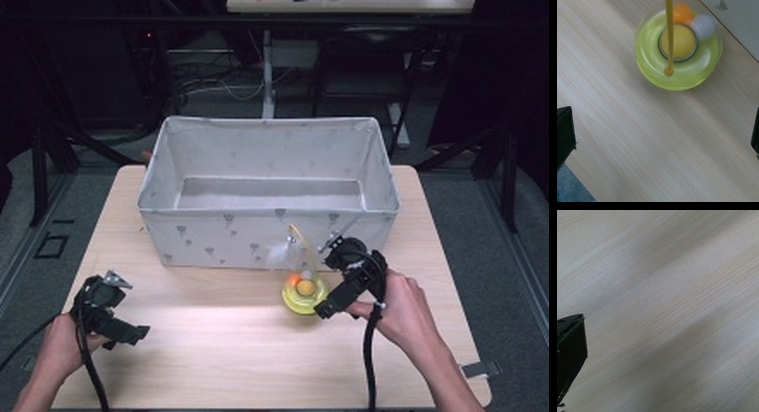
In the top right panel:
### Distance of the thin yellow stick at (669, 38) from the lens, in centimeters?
around 16.9 cm

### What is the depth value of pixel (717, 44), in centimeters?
around 18.0 cm

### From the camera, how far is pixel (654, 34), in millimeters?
around 176 mm

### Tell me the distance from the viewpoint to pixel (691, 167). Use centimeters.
around 22.6 cm

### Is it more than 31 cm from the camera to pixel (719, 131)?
nope

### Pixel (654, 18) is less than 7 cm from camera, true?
nope

